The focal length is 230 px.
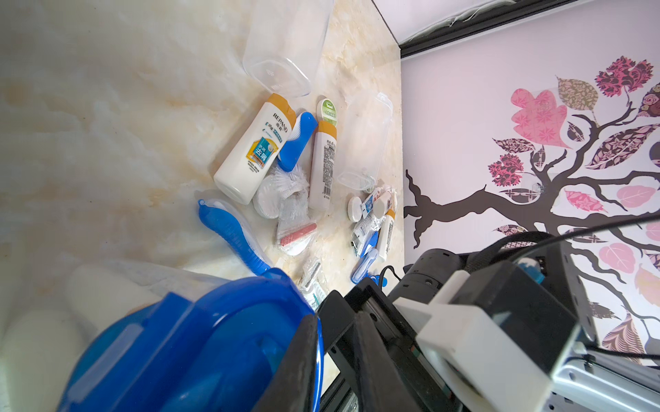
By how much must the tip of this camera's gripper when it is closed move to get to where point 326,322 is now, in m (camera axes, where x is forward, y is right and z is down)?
(0.047, -0.004, 0.021)

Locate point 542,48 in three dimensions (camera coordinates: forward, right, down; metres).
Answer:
(0.611, 0.559, -0.371)

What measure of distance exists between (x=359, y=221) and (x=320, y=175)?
16.4 centimetres

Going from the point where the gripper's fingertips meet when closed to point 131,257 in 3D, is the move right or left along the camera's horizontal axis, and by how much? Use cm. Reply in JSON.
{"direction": "left", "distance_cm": 14.2}

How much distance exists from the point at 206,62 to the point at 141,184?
0.12m

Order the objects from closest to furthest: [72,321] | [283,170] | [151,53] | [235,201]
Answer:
[72,321]
[151,53]
[235,201]
[283,170]

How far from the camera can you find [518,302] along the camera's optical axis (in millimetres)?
85

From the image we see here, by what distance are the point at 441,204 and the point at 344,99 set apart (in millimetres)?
510

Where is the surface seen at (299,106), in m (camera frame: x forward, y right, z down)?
(0.317, -0.045, -0.117)

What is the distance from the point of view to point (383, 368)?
0.215 ft

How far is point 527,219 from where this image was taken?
64.0 cm

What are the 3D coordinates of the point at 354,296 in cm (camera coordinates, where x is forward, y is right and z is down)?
(16.5, 1.6, 6.6)

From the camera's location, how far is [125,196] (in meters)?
0.16

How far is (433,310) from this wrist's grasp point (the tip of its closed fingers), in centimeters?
4.9

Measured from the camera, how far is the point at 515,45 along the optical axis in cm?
64.1

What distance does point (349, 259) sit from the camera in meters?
0.43

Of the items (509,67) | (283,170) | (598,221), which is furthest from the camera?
(509,67)

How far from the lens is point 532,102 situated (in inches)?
24.65

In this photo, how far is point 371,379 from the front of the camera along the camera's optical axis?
0.06 metres

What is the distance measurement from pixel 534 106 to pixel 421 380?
0.77m

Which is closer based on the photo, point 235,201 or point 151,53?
point 151,53

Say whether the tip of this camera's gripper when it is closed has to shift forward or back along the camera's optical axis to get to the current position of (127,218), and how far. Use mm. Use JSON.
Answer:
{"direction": "forward", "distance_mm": 65}

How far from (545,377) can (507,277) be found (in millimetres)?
30

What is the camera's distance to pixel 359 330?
0.08 metres

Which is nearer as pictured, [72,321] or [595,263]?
[72,321]

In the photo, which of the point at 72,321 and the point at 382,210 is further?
the point at 382,210

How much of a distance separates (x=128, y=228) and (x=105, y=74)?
0.10m
